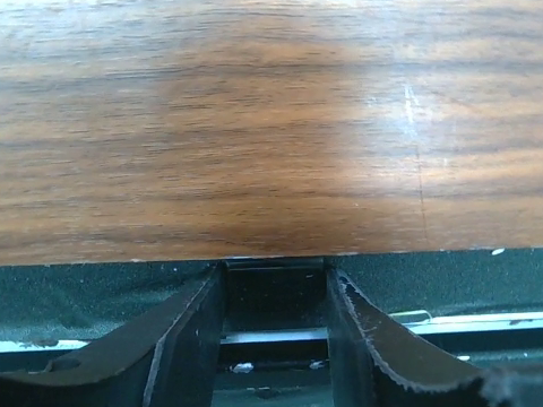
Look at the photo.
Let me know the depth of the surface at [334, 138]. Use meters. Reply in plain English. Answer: In this image, the depth of the surface at [334, 138] is roughly 0.113 meters.
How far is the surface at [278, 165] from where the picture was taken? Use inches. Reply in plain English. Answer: The depth of the surface at [278, 165] is 4.5 inches.
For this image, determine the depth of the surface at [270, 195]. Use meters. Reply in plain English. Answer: The surface at [270, 195] lies at roughly 0.119 meters from the camera.
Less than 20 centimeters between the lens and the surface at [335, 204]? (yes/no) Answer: yes
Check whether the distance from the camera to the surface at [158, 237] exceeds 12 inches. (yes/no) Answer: no
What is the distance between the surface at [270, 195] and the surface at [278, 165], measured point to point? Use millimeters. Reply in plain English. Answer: The straight-line distance between the surface at [270, 195] and the surface at [278, 165] is 8 millimeters.
